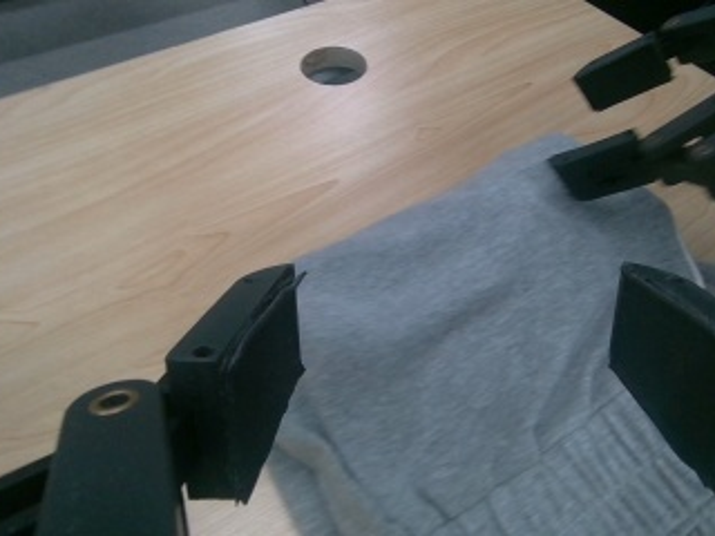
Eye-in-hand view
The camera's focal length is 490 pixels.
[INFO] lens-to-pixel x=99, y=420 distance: 6 centimetres
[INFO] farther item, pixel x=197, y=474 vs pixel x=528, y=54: pixel x=528, y=54
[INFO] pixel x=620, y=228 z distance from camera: 21 centimetres
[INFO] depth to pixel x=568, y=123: 33 centimetres
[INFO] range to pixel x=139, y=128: 33 centimetres
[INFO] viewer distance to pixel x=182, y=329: 25 centimetres
